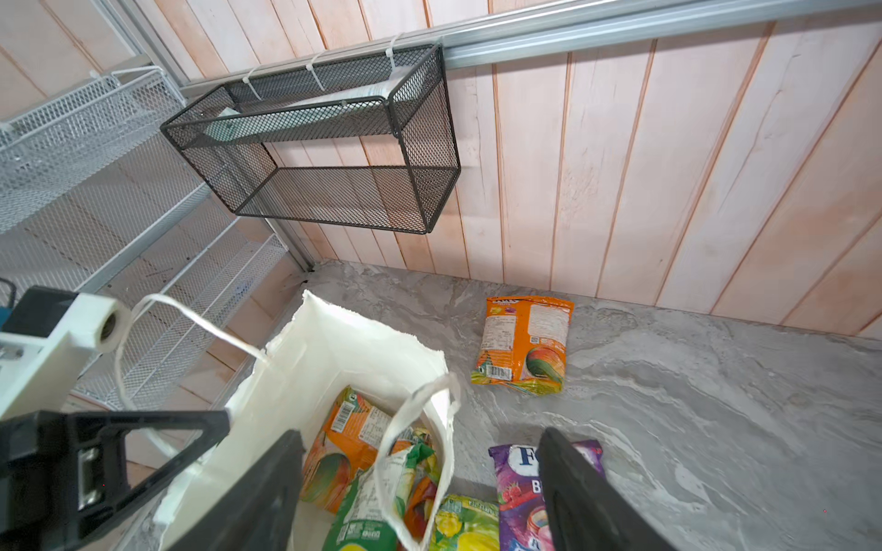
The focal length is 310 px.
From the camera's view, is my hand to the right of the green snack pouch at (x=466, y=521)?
no
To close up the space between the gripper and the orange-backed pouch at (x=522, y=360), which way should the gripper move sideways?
right
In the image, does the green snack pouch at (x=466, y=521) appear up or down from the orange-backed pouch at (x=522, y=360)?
down
